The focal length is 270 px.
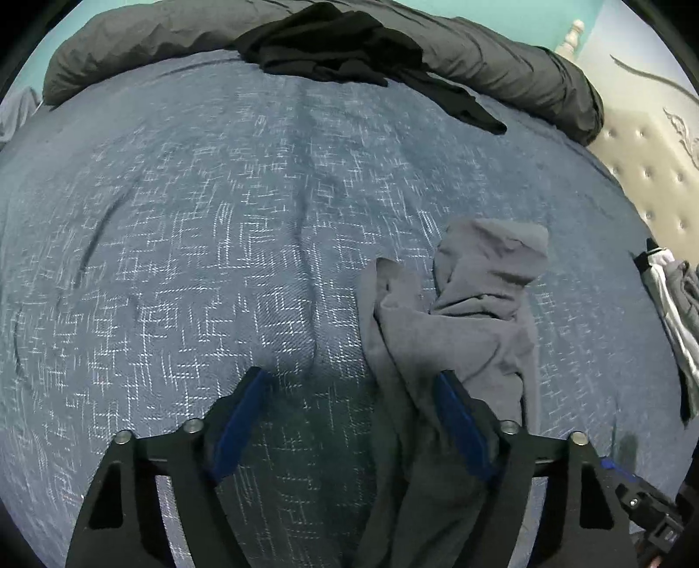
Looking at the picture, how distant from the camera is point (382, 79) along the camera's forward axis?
344 mm

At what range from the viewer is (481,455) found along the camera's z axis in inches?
2.40

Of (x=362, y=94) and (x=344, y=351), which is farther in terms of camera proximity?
(x=362, y=94)

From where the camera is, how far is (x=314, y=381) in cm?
11.7

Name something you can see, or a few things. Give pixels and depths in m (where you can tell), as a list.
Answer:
- bed [174,244]: 0.131 m
- black garment [331,47]
- rolled dark grey duvet [502,57]
- grey garment [475,306]: 0.127 m

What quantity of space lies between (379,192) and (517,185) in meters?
0.215

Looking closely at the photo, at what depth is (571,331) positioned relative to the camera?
175 millimetres

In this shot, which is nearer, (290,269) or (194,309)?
(194,309)

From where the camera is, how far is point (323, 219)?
164 millimetres

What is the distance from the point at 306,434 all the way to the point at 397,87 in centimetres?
51.3

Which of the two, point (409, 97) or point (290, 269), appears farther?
point (409, 97)

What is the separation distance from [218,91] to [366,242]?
0.302 m

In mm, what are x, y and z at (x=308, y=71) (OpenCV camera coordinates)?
(-64, -344, 296)

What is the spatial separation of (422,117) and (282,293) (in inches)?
13.01

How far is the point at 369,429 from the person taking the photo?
112 mm

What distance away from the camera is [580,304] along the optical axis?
0.196m

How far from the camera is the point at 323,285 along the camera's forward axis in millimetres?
142

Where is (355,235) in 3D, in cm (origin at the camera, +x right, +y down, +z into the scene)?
(0.3, -3.9, 16.4)
